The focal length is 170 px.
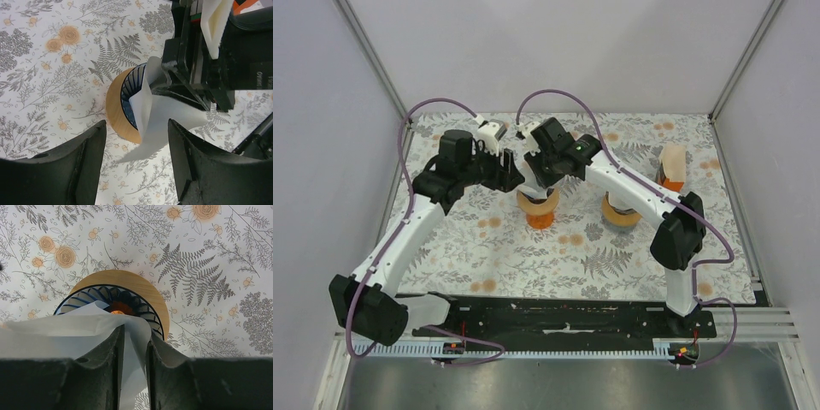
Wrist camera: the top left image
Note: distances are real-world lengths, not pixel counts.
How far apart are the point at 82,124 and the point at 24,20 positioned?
0.256m

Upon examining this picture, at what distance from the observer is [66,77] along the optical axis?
14.25 inches

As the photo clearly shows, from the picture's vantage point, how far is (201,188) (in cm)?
7.2

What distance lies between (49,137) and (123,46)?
26.3 centimetres

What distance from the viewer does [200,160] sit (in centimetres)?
7.3

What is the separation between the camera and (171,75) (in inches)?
4.71

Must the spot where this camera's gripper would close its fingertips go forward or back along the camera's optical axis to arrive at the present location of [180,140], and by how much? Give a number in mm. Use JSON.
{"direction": "back", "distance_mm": 44}

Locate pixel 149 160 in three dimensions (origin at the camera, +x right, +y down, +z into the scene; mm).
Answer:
(24, 135, 389)

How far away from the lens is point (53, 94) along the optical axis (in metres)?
0.350

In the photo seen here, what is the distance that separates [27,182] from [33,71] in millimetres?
362

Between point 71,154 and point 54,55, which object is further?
point 54,55

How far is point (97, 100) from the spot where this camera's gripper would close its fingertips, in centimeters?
24.4

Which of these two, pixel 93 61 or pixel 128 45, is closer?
pixel 93 61

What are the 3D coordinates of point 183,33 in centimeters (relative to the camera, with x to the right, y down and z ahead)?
(2.8, -4.4, 10.4)

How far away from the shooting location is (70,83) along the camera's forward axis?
1.190 ft

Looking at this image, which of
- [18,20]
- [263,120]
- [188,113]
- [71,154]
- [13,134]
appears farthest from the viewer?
[263,120]

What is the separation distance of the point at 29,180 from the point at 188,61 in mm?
94

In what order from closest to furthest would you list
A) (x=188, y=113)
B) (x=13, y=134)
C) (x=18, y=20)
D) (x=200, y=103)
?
(x=200, y=103), (x=188, y=113), (x=13, y=134), (x=18, y=20)

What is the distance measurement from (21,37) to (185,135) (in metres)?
0.399

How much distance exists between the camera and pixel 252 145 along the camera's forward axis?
0.478 meters

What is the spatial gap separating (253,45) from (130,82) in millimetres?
136

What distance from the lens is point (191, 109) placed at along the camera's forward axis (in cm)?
19.6

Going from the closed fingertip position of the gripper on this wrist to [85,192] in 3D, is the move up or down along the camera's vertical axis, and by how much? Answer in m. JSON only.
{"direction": "down", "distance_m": 0.029}

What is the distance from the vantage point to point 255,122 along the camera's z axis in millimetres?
495

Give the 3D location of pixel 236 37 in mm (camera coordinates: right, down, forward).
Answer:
(67, -45, 114)

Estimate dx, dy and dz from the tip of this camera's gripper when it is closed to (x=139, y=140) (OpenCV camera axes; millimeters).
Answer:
(4, 36, 94)

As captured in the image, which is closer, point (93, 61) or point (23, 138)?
point (23, 138)
